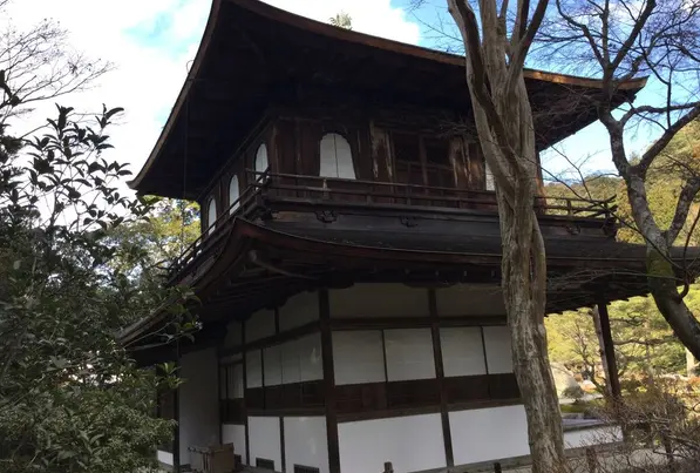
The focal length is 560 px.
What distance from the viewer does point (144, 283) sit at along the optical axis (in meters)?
4.29

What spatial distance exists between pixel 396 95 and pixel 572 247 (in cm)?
433

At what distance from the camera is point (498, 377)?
9.87 m

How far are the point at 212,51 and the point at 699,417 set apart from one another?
8135mm

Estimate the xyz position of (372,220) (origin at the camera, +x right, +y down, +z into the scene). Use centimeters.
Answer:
(38, -28, 949)

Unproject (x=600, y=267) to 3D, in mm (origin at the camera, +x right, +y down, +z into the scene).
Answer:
(4134, 502, 9269)

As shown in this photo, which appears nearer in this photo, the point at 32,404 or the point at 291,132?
the point at 32,404

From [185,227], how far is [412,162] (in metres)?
20.5

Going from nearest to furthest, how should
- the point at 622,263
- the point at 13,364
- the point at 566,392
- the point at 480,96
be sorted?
1. the point at 13,364
2. the point at 480,96
3. the point at 622,263
4. the point at 566,392

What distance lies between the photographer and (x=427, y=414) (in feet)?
29.2

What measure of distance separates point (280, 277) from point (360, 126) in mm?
3621

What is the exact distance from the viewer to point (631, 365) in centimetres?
2494

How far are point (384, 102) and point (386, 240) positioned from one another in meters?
3.33

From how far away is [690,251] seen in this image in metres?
9.84

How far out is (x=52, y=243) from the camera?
3680 mm

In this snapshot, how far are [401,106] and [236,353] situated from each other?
21.2 feet

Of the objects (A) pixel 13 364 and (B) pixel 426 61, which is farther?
(B) pixel 426 61

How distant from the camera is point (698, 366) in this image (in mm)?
27076

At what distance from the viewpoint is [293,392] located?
9.56 metres

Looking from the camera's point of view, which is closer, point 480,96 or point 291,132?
point 480,96

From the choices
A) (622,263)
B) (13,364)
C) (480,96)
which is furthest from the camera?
(622,263)

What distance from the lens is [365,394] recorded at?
8.60 m

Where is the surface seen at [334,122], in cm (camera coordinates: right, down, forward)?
(-28, -208, 1027)
